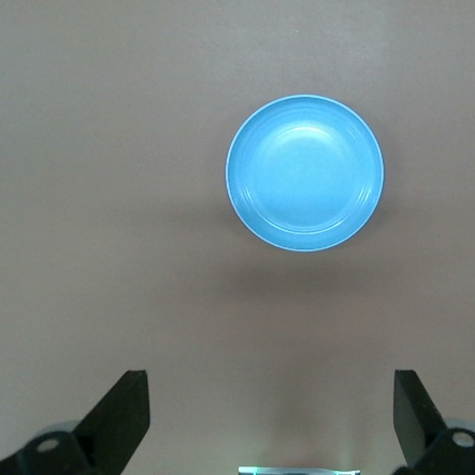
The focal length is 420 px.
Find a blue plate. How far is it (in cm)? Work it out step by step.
Location: (303, 162)
Edge pixels: (226, 173), (383, 173)
Span in pixels = 383 - 226 = 157 px
Real span ≈ 19.6 cm
Depth = focal length * real span / span in pixels = 420 * 19.6 / 157 = 52.4 cm
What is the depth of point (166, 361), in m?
0.61
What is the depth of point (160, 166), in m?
0.54
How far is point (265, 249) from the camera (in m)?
0.57
